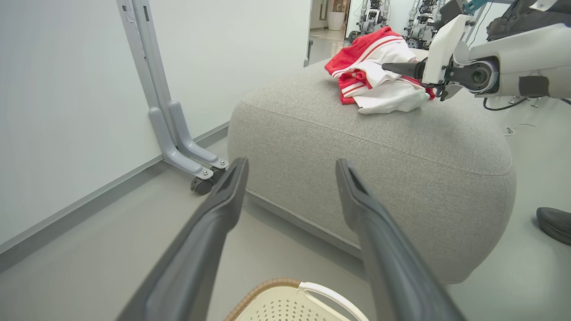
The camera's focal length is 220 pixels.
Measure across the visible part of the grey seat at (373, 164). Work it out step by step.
Real size ≈ 52.0 cm
Edge pixels: (229, 121), (513, 207)
Size in the image = √((513 - 229)² + (207 - 121)²) = 297 px
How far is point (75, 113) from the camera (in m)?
0.483
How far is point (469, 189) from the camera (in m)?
0.301
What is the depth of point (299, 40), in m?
1.250
